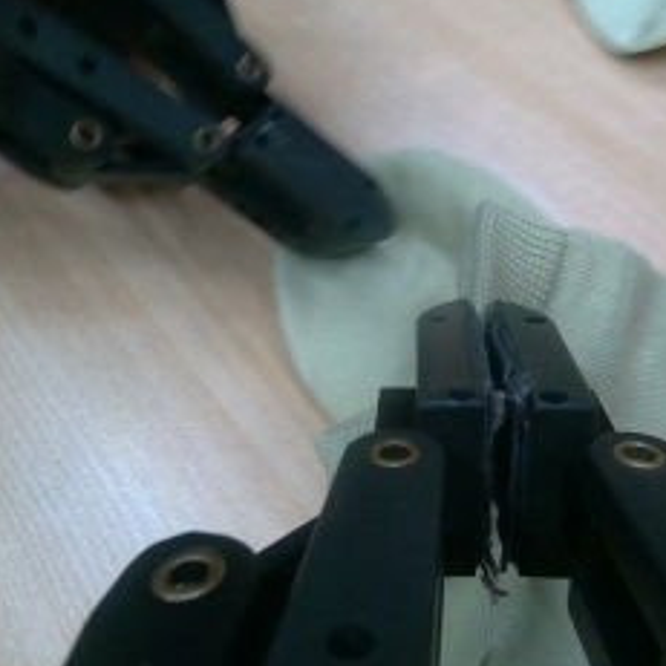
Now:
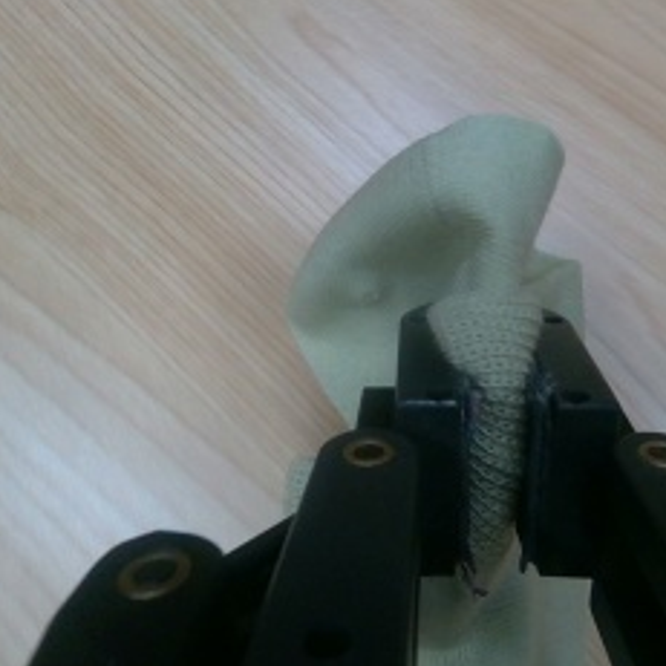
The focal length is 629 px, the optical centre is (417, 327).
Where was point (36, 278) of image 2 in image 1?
out of view
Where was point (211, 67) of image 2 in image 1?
out of view
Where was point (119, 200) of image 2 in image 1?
out of view
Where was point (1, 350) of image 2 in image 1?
out of view
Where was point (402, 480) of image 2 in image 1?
on the gripper
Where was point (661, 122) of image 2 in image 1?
out of view
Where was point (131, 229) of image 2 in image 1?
out of view
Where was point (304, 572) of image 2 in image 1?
on the gripper
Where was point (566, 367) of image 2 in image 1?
on the gripper
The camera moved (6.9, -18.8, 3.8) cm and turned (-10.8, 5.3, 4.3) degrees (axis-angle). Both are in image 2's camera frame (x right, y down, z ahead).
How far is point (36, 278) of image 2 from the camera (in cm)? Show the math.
Same point in image 1: out of view, so can't triangulate
Depth by eye ≈ 15.9 cm
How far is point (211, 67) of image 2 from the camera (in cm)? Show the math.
Same point in image 1: out of view, so can't triangulate
Depth by eye ≈ 17.5 cm
